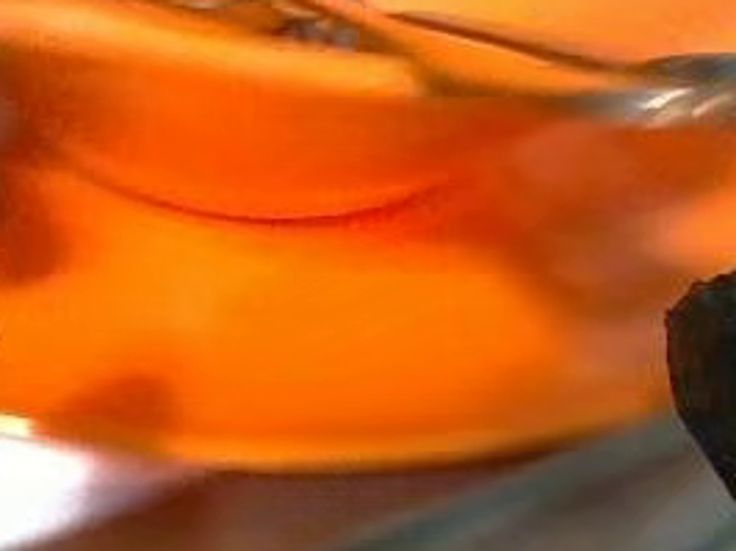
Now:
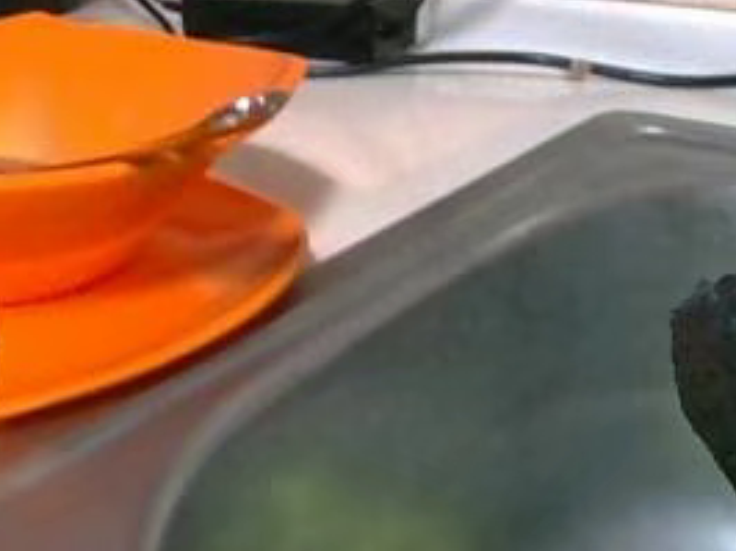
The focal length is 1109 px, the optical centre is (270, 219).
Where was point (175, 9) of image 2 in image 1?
out of view
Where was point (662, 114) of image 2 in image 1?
out of view
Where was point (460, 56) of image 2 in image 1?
out of view
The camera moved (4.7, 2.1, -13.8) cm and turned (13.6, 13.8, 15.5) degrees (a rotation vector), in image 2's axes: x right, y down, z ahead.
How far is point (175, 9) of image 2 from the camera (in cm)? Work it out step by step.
Same point in image 1: out of view, so can't triangulate
Depth ≈ 70.7 cm
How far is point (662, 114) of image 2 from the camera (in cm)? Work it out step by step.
Same point in image 1: out of view, so can't triangulate
Depth ≈ 49.5 cm
